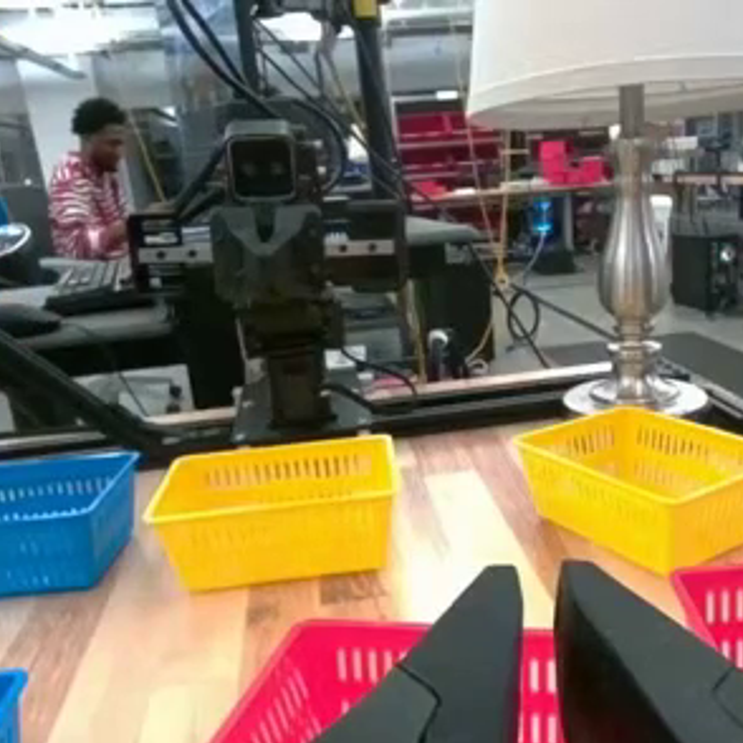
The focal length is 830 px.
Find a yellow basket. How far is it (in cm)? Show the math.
Location: (269, 514)
Opposite edges: (156, 528), (392, 499)
Size in the image = sqrt((392 - 156)**2 + (528 - 499)**2) = 238 px
Real size ~ 14.2 cm
Depth = focal length * real size / size in the image = 830 * 14.2 / 238 = 49.5 cm
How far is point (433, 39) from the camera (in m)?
3.595
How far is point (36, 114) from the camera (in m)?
3.382
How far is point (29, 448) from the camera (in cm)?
72.9
